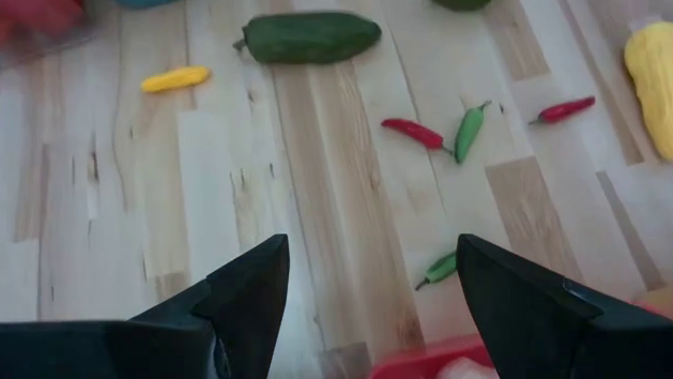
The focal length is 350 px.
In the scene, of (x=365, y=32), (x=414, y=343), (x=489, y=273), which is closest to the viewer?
(x=489, y=273)

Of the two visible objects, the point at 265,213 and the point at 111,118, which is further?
the point at 111,118

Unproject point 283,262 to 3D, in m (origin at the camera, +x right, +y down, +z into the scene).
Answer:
(-0.015, 0.020, 0.096)

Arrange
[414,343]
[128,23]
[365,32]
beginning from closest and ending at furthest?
[414,343], [365,32], [128,23]

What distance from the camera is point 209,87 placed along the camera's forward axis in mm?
336

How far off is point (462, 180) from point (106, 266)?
312mm

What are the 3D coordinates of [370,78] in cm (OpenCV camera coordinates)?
(3.2, -10.4, 32.7)

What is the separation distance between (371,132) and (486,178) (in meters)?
0.106

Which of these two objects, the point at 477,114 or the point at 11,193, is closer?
the point at 477,114

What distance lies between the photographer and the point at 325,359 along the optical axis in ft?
0.863

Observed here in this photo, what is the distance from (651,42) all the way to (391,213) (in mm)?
261

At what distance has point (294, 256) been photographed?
28.6cm

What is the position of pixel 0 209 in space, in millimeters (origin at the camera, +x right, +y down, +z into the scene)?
(-304, 18, 316)

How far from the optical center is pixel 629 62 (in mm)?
301

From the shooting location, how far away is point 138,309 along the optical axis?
0.928ft

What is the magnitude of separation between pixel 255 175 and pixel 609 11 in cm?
37.3

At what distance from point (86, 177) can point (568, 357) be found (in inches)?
14.85

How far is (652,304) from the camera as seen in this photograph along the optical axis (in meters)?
0.235

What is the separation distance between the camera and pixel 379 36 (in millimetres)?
330

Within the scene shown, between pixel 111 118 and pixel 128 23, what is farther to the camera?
pixel 128 23

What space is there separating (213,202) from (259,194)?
1.62 inches

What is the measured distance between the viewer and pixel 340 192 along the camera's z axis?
0.298 m

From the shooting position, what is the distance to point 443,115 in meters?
0.312
